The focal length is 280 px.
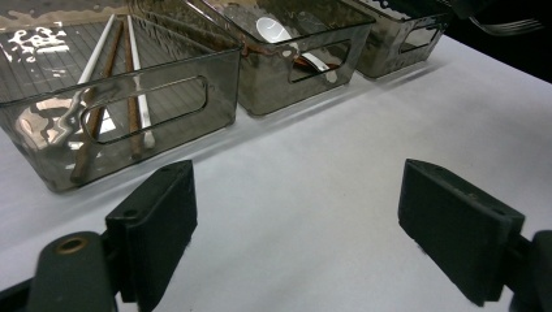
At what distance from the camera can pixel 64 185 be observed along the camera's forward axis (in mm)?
184

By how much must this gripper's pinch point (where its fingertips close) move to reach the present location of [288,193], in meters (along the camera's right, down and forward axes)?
(0.000, 0.021, 0.107)

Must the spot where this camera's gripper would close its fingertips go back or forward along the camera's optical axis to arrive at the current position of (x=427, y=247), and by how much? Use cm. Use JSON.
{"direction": "back", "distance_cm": 2.6}

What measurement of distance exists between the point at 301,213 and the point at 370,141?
0.117 meters

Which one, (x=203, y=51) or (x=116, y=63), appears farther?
(x=116, y=63)

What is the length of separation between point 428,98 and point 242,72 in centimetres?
24.7

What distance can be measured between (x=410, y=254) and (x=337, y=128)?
0.440 feet

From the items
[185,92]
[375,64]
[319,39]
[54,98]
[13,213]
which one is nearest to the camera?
[54,98]

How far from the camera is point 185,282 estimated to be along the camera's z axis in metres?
0.165

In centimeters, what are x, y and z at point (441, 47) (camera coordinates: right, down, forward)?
(28.6, -18.8, 48.2)

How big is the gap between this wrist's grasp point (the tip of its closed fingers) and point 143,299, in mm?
68

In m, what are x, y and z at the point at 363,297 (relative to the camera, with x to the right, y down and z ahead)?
(0.055, 0.088, 0.176)

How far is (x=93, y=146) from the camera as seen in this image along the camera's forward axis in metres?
0.180

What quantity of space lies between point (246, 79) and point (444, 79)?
30.8cm

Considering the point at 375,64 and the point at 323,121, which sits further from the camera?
the point at 375,64

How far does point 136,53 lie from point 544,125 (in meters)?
0.501

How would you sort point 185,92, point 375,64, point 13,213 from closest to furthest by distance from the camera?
point 13,213
point 185,92
point 375,64

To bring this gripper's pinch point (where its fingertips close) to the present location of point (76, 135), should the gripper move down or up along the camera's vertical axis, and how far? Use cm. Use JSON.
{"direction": "up", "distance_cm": 2.0}

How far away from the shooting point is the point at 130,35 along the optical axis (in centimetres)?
33.1

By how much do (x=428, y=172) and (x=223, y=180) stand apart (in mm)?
160

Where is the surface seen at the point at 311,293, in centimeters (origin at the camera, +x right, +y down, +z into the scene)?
(2.2, 8.4, 17.2)

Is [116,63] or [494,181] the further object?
[116,63]

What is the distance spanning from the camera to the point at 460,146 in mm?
298

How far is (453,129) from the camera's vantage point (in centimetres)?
31.7

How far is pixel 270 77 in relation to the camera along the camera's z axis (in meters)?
0.244

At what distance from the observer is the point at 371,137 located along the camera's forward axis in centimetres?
28.4

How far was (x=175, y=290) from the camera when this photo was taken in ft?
0.528
